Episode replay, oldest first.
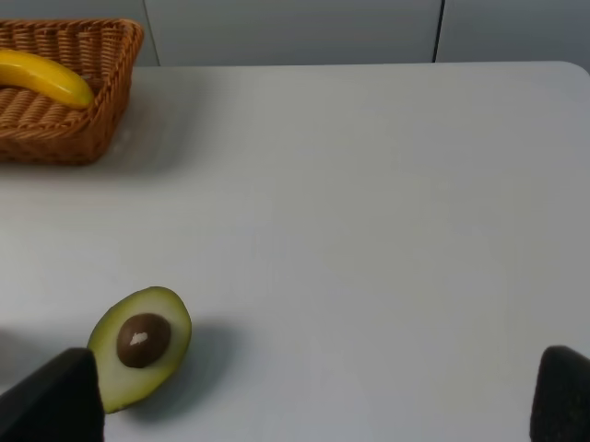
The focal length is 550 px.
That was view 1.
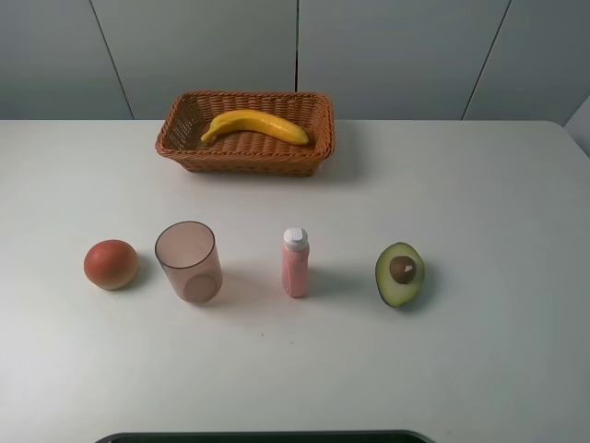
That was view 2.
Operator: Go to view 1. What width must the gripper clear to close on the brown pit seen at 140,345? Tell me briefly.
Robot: Just about 3.5 cm.
